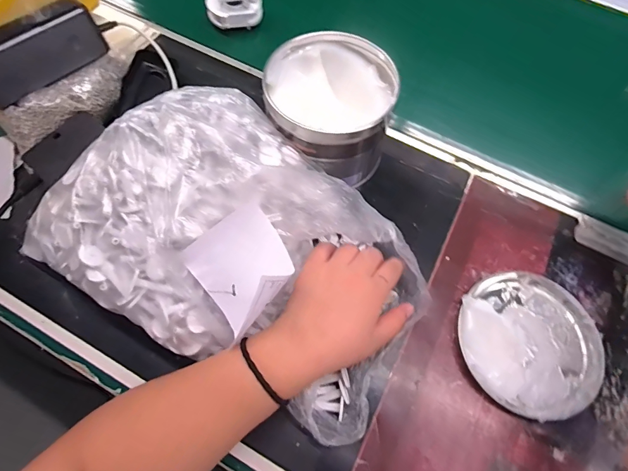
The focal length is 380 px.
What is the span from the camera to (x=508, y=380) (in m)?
0.333

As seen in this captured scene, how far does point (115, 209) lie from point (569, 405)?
1.365ft

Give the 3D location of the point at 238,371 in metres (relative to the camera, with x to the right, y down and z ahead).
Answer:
(-0.058, 0.103, 0.290)

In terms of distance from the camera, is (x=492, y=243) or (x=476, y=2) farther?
(x=476, y=2)

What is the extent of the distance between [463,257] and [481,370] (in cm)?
11.2

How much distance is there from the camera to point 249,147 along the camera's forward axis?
1.110ft

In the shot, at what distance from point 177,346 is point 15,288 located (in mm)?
183

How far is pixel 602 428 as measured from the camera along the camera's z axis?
33.3 cm

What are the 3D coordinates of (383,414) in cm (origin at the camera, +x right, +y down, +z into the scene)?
(6.1, 15.5, 33.0)

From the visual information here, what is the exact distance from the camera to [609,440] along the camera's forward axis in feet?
1.074

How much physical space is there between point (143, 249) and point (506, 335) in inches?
12.46

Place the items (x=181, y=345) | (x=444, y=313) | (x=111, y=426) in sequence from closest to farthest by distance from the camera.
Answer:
(x=111, y=426), (x=181, y=345), (x=444, y=313)

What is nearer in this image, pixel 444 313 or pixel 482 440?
pixel 482 440

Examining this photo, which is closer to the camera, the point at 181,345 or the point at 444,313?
the point at 181,345

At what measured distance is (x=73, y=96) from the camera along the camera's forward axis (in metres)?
0.394

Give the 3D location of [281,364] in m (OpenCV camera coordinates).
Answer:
(-0.024, 0.095, 0.281)

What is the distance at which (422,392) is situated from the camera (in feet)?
1.113

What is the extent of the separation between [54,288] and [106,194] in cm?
14.0

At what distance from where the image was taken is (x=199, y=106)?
324 millimetres

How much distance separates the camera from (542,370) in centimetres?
34.8

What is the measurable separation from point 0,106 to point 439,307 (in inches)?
18.90

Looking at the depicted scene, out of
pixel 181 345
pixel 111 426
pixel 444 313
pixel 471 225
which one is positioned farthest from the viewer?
pixel 471 225

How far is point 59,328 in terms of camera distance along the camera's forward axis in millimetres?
355
